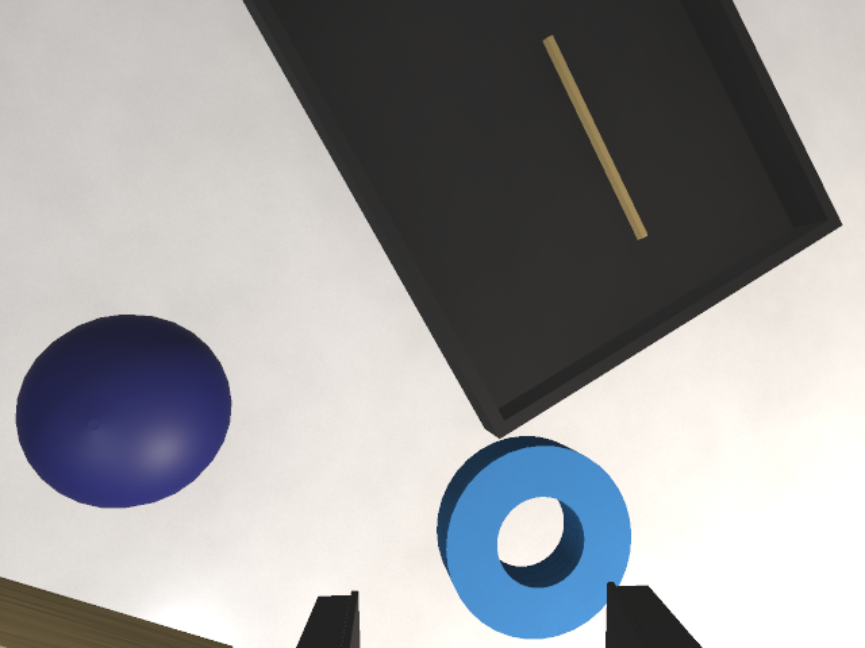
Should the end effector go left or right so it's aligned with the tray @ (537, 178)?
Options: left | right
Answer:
right
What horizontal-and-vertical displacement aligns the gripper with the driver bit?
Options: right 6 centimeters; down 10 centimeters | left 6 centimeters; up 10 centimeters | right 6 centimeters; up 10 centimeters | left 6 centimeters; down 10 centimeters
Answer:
right 6 centimeters; up 10 centimeters
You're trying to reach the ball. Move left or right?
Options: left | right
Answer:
left
